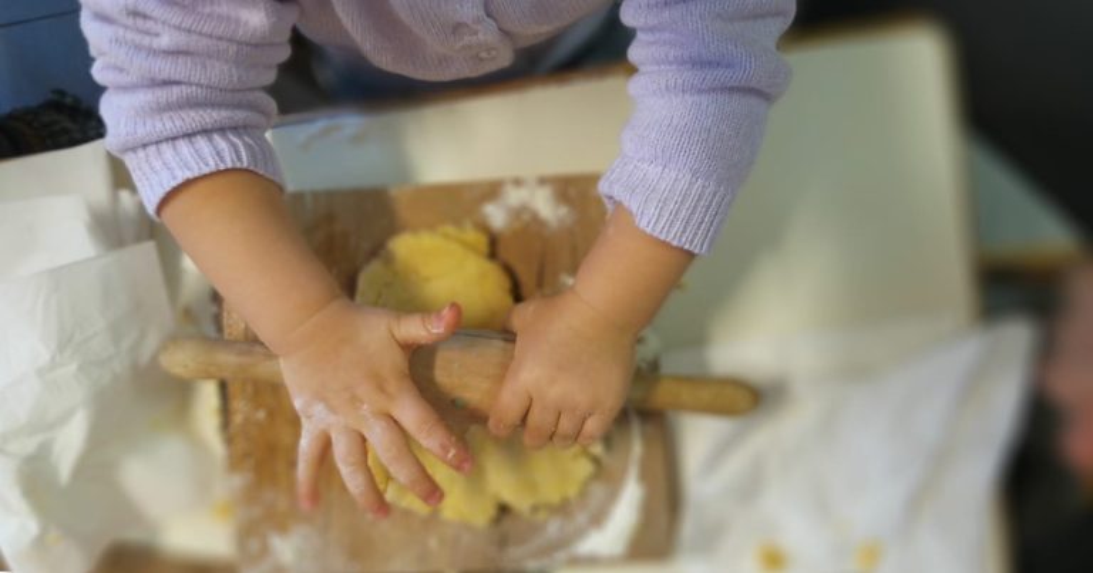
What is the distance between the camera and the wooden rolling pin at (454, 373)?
Approx. 80.4cm
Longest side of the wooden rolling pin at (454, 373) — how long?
Approx. 32.5cm
